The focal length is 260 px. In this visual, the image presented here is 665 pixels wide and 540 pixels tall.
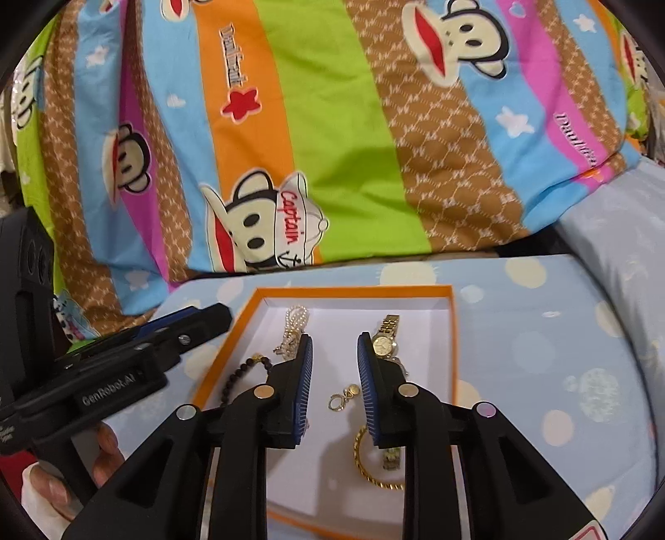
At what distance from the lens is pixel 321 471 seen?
0.488ft

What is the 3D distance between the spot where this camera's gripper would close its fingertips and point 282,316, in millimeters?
161

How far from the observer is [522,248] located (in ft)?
0.885

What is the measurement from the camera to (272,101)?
33.4 centimetres

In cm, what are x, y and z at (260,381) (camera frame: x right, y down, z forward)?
(-7.0, 9.6, 22.3)

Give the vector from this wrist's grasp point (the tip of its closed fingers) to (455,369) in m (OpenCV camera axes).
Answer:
(0.087, 0.028, 0.035)

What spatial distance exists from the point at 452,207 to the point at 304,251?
217 millimetres

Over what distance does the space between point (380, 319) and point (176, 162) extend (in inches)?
18.45

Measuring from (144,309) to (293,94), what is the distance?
0.553 m

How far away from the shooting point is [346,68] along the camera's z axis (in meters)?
0.297

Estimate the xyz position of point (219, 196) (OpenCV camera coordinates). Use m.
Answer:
(-0.181, -0.132, 0.363)

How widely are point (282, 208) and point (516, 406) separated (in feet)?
1.268

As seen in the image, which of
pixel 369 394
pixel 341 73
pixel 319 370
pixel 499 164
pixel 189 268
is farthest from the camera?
pixel 189 268

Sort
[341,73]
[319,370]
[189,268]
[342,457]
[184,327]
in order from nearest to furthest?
1. [184,327]
2. [342,457]
3. [319,370]
4. [341,73]
5. [189,268]

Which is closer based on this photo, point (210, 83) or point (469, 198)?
point (469, 198)

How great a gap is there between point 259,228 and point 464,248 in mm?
298

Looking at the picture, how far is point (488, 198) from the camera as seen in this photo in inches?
10.18

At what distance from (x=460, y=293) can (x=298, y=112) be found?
34.1 centimetres

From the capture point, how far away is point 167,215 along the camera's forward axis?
1.524 ft

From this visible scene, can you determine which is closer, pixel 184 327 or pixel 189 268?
pixel 184 327

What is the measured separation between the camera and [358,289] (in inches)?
9.60

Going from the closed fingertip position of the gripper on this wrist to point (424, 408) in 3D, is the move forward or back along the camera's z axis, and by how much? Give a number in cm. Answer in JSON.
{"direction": "back", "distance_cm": 6.1}

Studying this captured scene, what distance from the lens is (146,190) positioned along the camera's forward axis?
465 mm

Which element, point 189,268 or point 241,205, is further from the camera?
point 189,268

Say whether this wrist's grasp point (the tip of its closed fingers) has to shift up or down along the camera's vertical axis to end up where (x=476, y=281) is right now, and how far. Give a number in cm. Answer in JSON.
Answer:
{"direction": "up", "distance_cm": 3.5}

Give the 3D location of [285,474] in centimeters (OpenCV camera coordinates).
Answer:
(-3.6, 14.6, 15.0)

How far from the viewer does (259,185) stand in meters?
0.373
